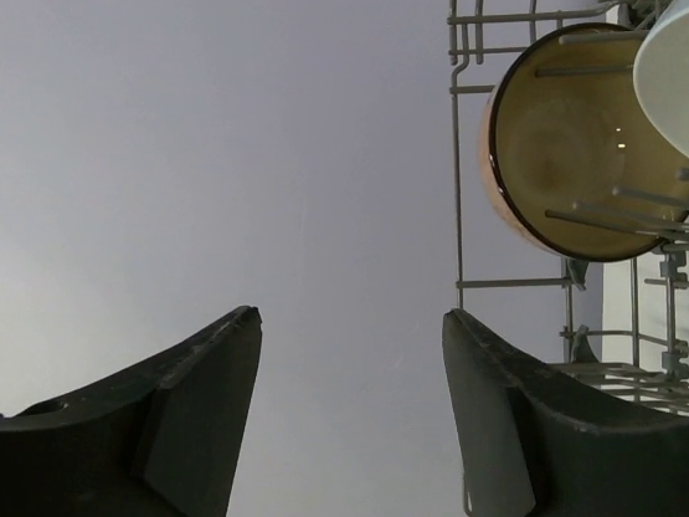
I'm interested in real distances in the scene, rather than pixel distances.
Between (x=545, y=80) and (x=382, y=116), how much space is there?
25.6cm

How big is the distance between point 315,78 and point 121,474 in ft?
1.601

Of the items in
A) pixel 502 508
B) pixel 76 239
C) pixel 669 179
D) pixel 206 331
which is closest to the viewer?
pixel 502 508

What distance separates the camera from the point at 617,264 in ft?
1.464

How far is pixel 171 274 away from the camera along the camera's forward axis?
55.8 centimetres

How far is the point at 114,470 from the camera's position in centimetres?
6.5

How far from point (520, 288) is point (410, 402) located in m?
0.178

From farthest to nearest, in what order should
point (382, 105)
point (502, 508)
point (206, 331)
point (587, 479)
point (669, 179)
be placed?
point (382, 105), point (669, 179), point (206, 331), point (502, 508), point (587, 479)

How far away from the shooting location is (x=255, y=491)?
592mm

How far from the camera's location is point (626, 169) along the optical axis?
267mm

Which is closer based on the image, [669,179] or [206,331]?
[206,331]

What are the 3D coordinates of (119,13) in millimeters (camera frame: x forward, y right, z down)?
(520, -237, -259)

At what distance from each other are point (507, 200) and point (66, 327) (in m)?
0.533

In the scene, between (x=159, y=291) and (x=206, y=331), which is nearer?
(x=206, y=331)

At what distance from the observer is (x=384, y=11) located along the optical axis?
48.5cm

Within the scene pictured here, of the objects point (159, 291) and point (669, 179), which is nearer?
point (669, 179)

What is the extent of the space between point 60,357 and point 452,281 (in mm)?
466

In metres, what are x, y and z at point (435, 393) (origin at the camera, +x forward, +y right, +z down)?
(0.546, 0.103, 0.153)

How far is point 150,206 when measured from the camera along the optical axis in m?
0.549

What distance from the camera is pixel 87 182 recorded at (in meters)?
0.550

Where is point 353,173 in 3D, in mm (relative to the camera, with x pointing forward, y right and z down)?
(515, 10, -90)

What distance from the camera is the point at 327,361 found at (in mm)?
555

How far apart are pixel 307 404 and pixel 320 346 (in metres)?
0.074
